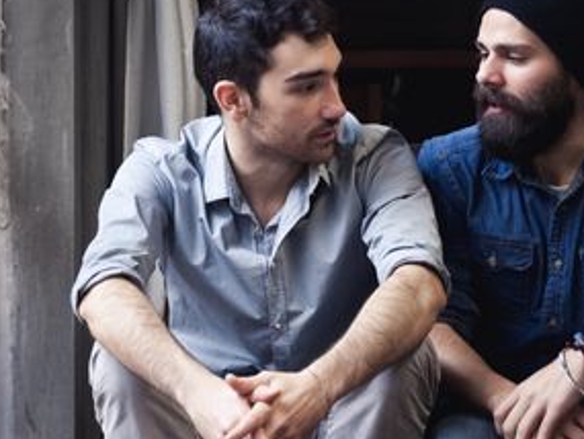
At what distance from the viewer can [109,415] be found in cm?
202

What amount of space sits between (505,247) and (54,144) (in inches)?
32.2

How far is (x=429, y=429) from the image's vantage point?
6.93 ft

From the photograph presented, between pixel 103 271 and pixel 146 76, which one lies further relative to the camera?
pixel 146 76

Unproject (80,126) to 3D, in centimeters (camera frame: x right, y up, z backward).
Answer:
(-40, 17, -250)

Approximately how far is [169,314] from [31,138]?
401 mm

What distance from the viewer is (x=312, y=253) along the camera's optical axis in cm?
225

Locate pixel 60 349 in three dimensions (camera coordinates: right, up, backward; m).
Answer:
(-0.42, -0.24, -2.45)

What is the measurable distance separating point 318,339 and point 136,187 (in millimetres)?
395

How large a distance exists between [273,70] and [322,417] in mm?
649

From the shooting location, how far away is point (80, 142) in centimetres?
250

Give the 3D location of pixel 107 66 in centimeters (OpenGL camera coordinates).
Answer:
(-38, 31, -275)

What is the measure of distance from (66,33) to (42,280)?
44 cm

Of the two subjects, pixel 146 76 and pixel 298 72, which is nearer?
pixel 298 72

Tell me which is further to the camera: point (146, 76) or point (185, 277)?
point (146, 76)

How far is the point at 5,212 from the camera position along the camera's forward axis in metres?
2.38

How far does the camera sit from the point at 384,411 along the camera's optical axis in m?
1.99

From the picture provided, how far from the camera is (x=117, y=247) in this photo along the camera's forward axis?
2.09m

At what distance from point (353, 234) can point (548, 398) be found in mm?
435

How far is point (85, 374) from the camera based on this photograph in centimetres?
257

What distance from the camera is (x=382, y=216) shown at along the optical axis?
85.7 inches
